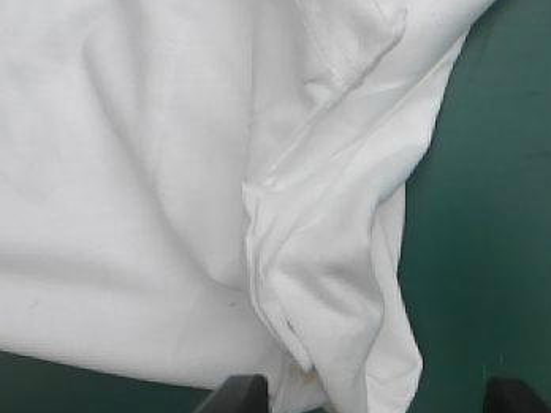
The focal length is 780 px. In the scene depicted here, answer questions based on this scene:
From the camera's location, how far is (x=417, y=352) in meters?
0.267

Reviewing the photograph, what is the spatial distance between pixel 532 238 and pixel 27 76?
18.8cm

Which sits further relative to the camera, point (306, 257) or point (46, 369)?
point (46, 369)

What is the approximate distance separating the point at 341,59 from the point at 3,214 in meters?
0.137

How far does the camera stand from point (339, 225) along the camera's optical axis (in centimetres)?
24.7

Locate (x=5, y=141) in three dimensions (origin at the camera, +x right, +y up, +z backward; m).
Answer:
(-0.096, 0.023, -0.296)

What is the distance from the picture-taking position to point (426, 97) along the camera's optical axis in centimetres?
26.6

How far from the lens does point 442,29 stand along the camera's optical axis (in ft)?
0.834

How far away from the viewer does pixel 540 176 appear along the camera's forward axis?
0.264 meters

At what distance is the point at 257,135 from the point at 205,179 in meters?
0.029

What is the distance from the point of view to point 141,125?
28.5cm

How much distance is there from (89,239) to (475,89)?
147 mm

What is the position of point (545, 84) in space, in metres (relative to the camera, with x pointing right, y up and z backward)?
(0.093, 0.042, -0.264)

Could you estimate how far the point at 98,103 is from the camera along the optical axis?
0.956ft

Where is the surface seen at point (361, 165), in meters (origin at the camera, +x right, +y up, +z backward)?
(0.028, 0.014, -0.254)

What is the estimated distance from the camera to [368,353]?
0.848 feet

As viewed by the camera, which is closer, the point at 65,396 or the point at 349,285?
the point at 349,285

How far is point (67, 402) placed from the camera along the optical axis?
0.298m

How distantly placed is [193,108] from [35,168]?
6.1 cm

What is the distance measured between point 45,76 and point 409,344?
0.161 m
